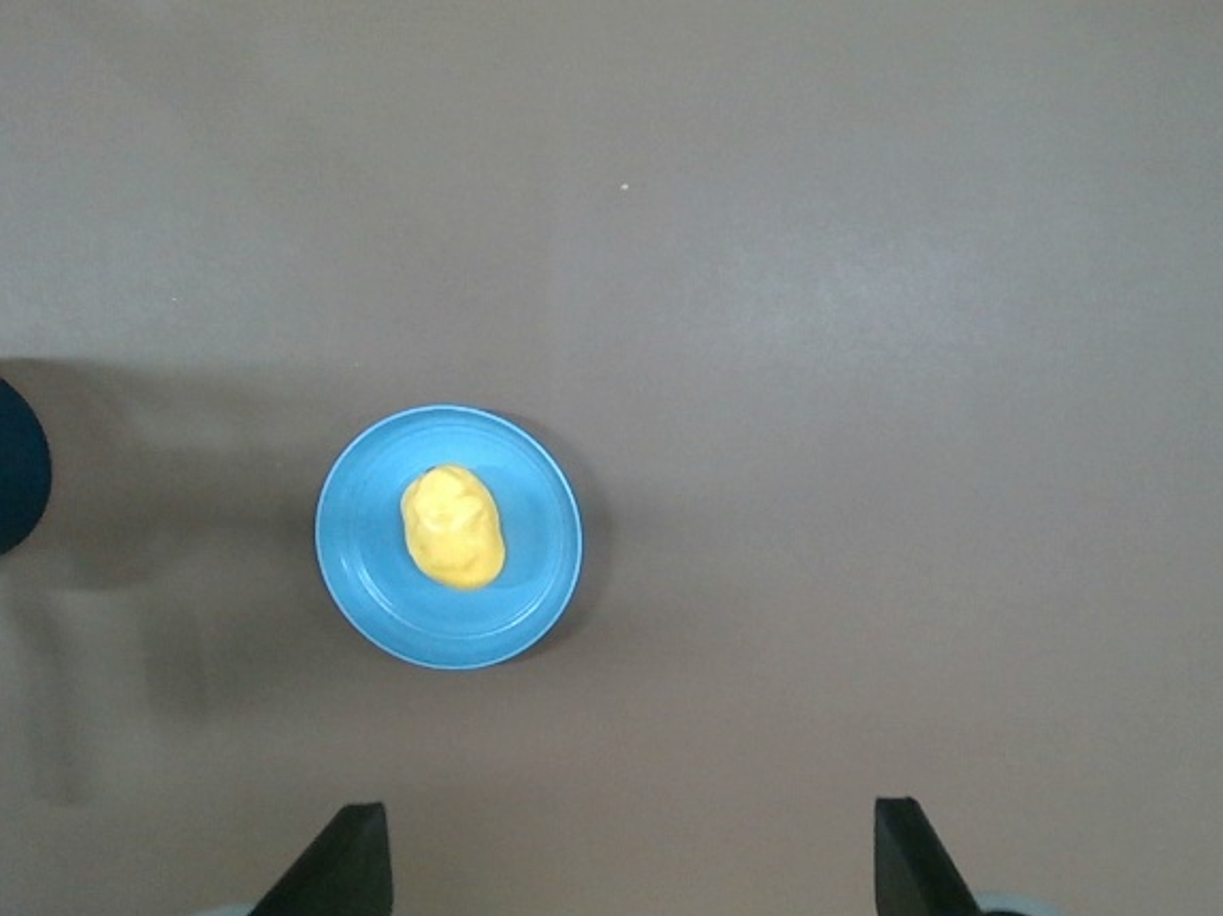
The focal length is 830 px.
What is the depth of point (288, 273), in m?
0.601
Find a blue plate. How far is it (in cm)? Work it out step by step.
Pixel: (429, 623)
Opposite edges: (354, 442), (544, 632)
Size in the image = √((544 − 354)² + (632 − 442)²) = 269 px
Physical size ≈ 19.6 cm
Distance from the camera = focal length × physical size / size in the image = 830 × 19.6 / 269 = 60.5 cm
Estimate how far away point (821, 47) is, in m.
0.573
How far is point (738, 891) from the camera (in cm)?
66.7
